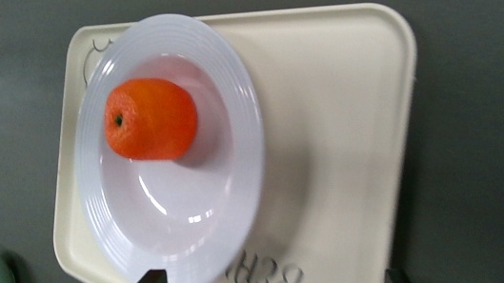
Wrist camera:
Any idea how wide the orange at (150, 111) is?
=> Approximately 6.8 centimeters.
